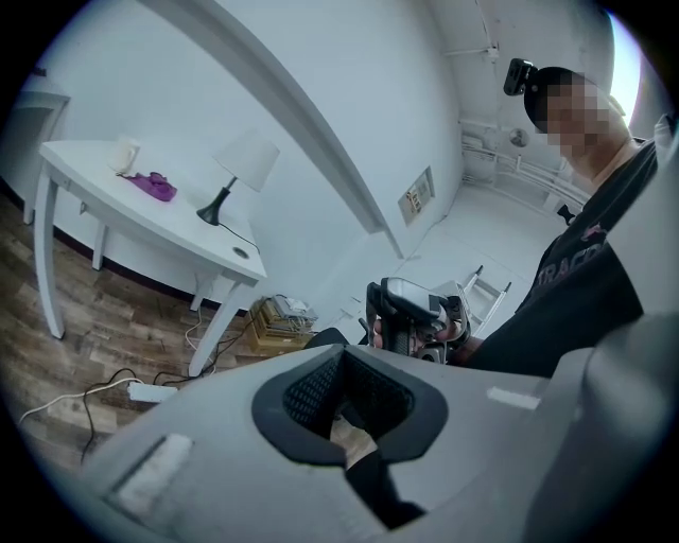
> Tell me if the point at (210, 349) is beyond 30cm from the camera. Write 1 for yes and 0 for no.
1
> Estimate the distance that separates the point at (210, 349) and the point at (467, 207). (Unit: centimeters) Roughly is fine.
292cm
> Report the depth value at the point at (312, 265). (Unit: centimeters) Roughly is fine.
136cm
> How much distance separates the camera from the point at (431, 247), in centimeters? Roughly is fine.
190cm
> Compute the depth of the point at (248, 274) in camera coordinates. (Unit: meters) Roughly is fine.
0.47m
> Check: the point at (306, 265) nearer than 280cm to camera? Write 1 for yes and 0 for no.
1
